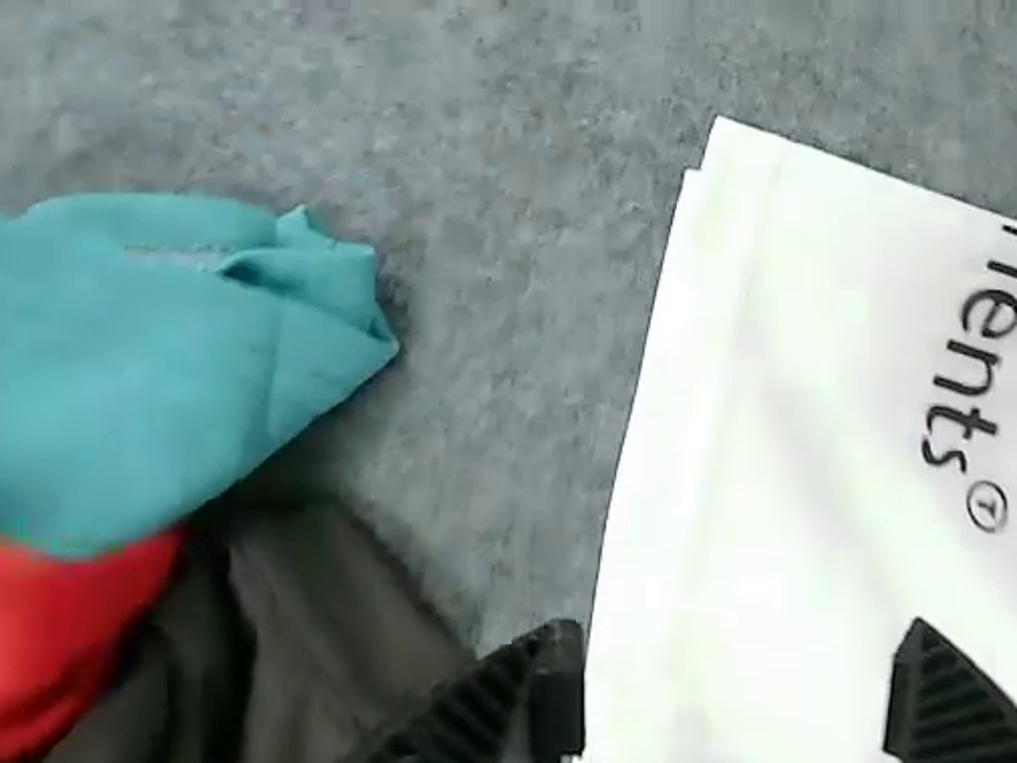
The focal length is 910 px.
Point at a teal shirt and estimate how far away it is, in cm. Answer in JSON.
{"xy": [160, 343], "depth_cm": 17.2}
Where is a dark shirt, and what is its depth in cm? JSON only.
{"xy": [278, 665], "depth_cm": 18.6}
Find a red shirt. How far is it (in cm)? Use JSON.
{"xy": [65, 623], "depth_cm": 16.4}
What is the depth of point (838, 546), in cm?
21.0
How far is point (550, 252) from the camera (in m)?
0.20
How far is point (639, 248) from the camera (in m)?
0.20
